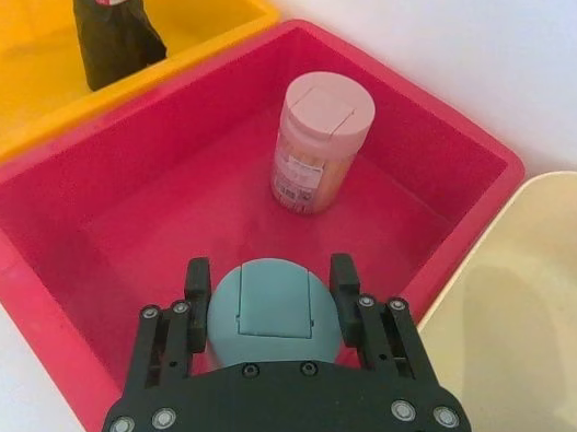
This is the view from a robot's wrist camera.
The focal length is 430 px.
Question: Could a parallel gripper set to 10 cm close around the pink lid near x=319, y=141? Format: JSON
Answer: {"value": true}

Question: Checking: how far is the pink lid near x=319, y=141 from the blue-lidded jar near x=274, y=302 (cm)? Roughly is fine. Format: JSON
Answer: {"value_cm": 10}

Question: Give me the range from the camera to the pink lid near x=319, y=141. Give it in cm. Roughly is fine. Format: JSON
Answer: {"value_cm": 23}

Question: The blue-lidded jar near x=274, y=302 — depth (cm)? Roughly is fine. Format: JSON
Answer: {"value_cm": 15}

